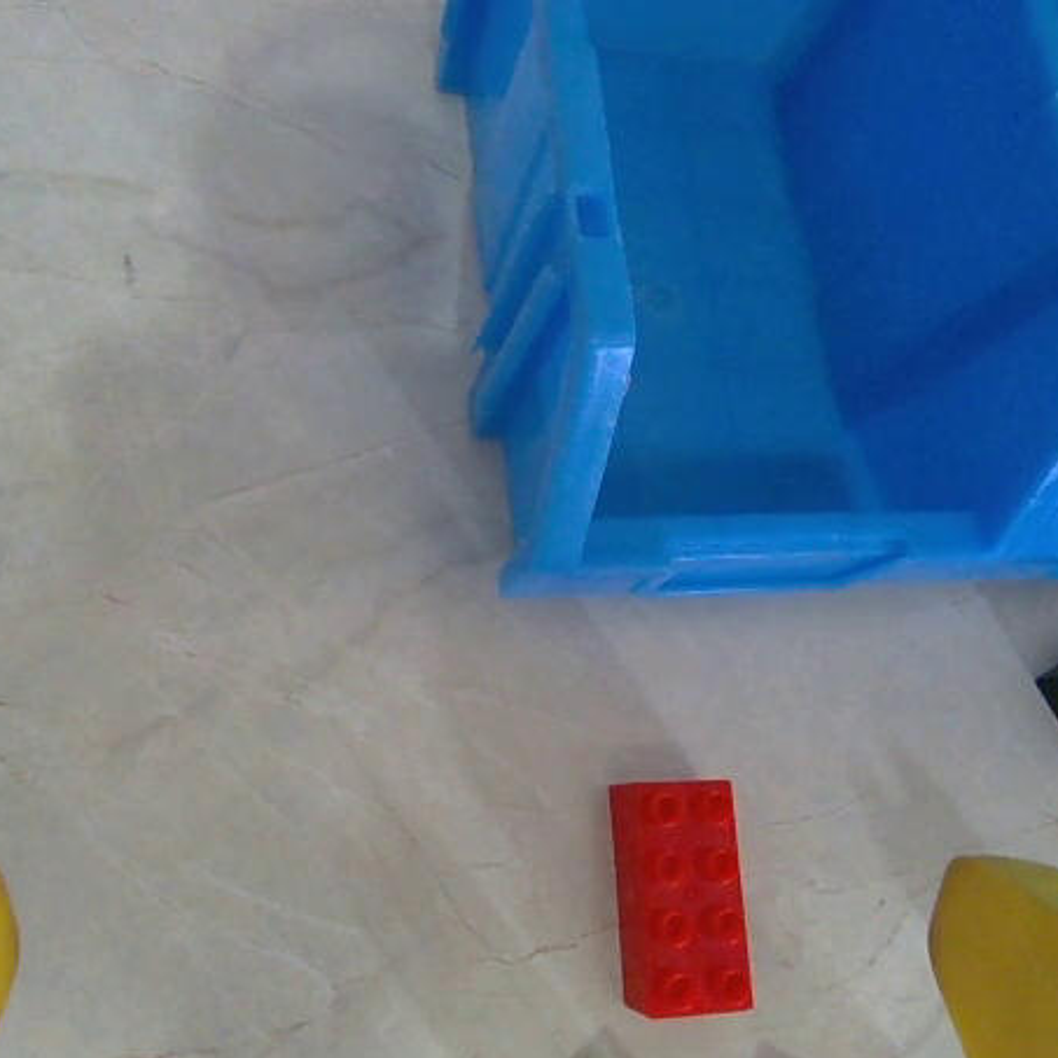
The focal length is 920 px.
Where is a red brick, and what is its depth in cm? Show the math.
Pixel: (680, 898)
Endpoints: (671, 781), (690, 1016)
Size in the image = sqrt((690 - 671)^2 + (1016 - 781)^2) = 236 px
True size: about 6.3 cm
Distance = focal length * true size / size in the image = 920 * 6.3 / 236 = 24.6 cm
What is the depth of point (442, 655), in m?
0.281
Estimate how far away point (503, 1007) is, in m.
0.258
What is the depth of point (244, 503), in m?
0.280
